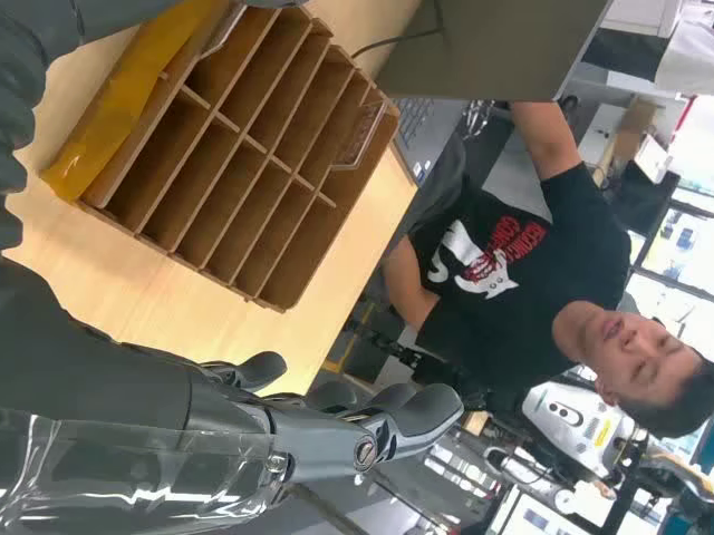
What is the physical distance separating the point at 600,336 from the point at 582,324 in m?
0.054

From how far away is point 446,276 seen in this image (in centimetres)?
132.1

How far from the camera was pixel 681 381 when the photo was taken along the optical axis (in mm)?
1045

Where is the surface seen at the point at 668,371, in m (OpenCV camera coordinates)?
(0.681, 0.228, 1.058)

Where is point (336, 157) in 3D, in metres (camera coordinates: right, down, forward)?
(-0.017, -0.091, 0.399)

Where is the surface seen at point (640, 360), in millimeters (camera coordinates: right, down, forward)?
(638, 210, 1090)

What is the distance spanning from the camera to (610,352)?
112.7cm

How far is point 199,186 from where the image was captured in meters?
0.345

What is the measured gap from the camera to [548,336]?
1.251m

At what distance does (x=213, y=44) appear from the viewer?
30.7cm

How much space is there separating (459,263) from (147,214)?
1.096m

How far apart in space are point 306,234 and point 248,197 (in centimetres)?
6.0

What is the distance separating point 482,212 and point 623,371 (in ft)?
1.796

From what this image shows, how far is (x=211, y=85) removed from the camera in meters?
0.332

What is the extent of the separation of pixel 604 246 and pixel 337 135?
1063 millimetres

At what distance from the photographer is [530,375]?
126.1 centimetres

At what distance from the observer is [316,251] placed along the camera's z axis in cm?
41.3
